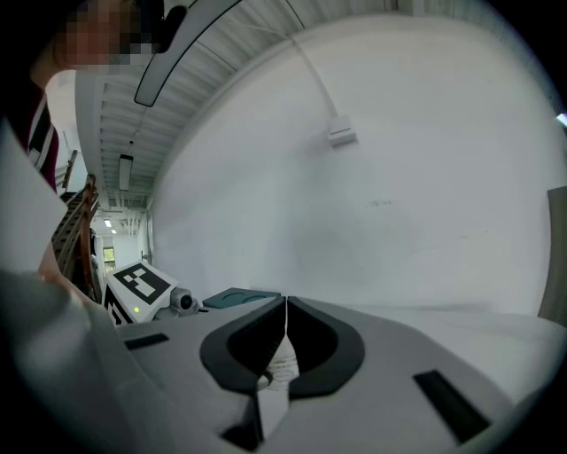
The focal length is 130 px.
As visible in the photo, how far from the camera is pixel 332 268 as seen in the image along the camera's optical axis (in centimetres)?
40.6

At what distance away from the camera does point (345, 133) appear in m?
0.34

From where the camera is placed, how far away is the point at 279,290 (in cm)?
50.3

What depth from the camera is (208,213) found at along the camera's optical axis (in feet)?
2.40

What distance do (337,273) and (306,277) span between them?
4.43 inches

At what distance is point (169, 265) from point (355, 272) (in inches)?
70.40

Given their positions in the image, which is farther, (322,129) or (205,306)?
(322,129)

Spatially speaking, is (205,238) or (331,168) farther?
(205,238)

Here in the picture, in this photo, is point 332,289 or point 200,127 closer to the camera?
point 332,289

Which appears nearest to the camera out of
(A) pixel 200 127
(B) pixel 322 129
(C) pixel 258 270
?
(B) pixel 322 129

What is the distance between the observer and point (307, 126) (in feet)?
1.42

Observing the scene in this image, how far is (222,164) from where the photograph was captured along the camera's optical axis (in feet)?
2.20

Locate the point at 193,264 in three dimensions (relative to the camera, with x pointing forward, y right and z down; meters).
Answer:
(0.859, -0.685, 0.266)

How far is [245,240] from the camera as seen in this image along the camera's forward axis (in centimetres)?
58.3

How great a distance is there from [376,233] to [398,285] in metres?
0.17

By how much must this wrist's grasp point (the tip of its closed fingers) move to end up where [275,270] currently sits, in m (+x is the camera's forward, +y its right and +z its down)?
(0.403, -0.033, 0.112)

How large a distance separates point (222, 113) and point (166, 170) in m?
1.27

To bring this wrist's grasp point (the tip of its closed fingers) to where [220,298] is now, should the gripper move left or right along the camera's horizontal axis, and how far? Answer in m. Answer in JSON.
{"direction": "left", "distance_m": 0.224}

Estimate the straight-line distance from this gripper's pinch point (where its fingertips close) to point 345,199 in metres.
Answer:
0.36

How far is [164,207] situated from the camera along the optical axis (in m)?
1.28

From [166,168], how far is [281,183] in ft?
5.96

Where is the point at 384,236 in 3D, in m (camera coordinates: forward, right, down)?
(0.332, 0.279, 0.021)

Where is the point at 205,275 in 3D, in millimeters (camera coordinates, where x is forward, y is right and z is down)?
(771, -522, 303)

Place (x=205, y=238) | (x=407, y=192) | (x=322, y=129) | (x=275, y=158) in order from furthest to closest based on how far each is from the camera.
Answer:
(x=205, y=238) → (x=275, y=158) → (x=322, y=129) → (x=407, y=192)

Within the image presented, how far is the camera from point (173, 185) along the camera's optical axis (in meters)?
1.11

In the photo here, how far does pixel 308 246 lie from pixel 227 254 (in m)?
0.44

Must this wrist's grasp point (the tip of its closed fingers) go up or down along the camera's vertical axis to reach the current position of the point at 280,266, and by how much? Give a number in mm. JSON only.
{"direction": "down", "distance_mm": 91}
